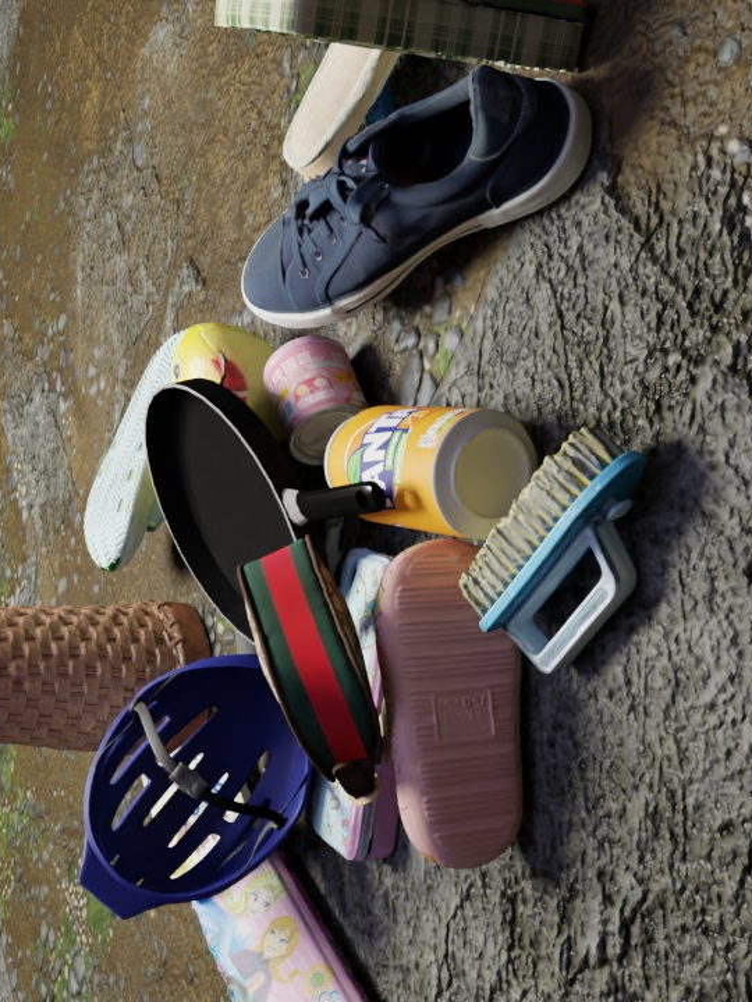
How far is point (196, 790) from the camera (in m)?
1.039
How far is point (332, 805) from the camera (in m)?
0.880
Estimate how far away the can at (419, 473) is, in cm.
81.6
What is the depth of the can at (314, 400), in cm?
95.7
